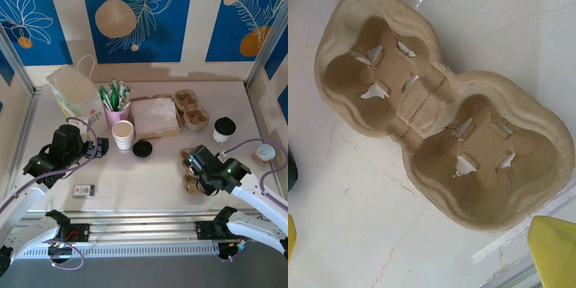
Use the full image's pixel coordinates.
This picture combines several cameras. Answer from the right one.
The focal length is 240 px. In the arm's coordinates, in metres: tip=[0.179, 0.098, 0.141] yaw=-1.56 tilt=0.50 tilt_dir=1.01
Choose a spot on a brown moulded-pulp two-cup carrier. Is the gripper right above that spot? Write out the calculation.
Brown moulded-pulp two-cup carrier: pixel (446, 126)
Where the gripper would land: (472, 155)
Gap right in the image: about -0.017 m
Gap up in the image: about 0.027 m
Image right, in the arm's axes = (cos(yaw), sin(yaw)) = (cos(-1.56), sin(-1.56)) = (0.011, -1.000)
Image up, in the arm's axes = (-sin(yaw), cos(yaw)) = (1.000, 0.011)
Move = gap right * image right + gap up * image up = -0.017 * (0.011, -1.000) + 0.027 * (1.000, 0.011) = (0.027, 0.017) m
Goal = tip + move = (0.179, 0.098) + (0.027, 0.017) = (0.206, 0.115) m
Length of the move = sqrt(0.027^2 + 0.017^2) = 0.032 m
Lined up (within 0.02 m)? 0.032 >= 0.02, so no
